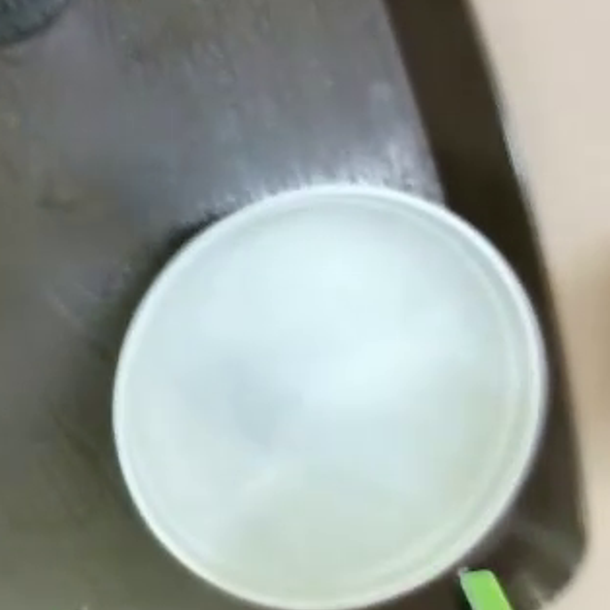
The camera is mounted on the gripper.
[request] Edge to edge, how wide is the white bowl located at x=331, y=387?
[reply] 11.7 cm.
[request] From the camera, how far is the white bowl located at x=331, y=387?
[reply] 22.6 cm.
